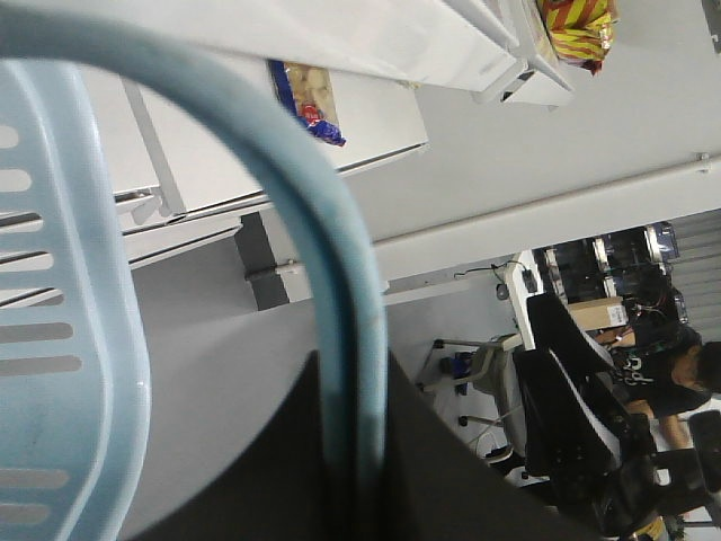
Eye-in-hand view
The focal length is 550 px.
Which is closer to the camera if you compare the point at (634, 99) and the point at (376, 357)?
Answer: The point at (376, 357).
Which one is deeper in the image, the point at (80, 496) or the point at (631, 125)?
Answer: The point at (631, 125).
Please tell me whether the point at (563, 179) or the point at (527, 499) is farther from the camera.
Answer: The point at (563, 179).
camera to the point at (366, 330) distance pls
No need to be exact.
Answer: 0.09 m.
